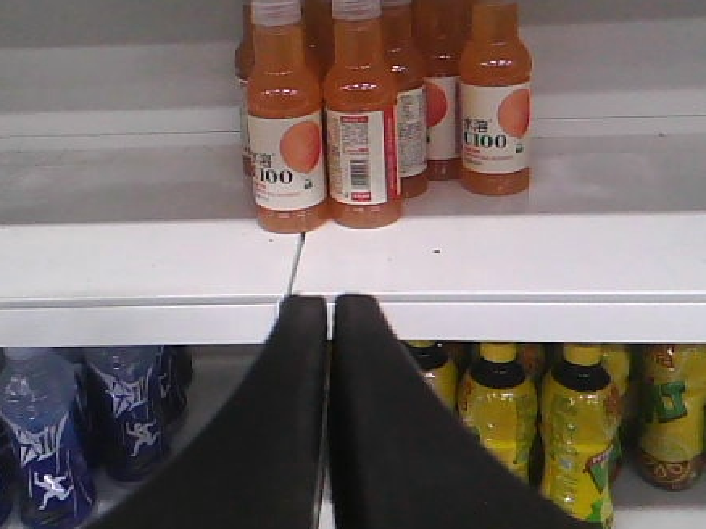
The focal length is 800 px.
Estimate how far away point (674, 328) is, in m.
0.555
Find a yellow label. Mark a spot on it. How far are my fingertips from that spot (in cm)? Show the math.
Where the fingertips would meet: pixel (330, 353), depth ≈ 12.0 cm
Yellow label: pixel (577, 420), depth ≈ 66.6 cm
Forward = object depth − fingertip depth = 66.6 − 12.0 = 54.6 cm
Right of the fingertips ≈ 20.6 cm
Down from the fingertips ≈ 19.0 cm
Straight-line distance = √(forward² + right² + down²) = √(54.6² + 20.6² + 19.0²) = 61.4 cm
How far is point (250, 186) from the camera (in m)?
0.786
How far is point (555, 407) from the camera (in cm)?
67.6
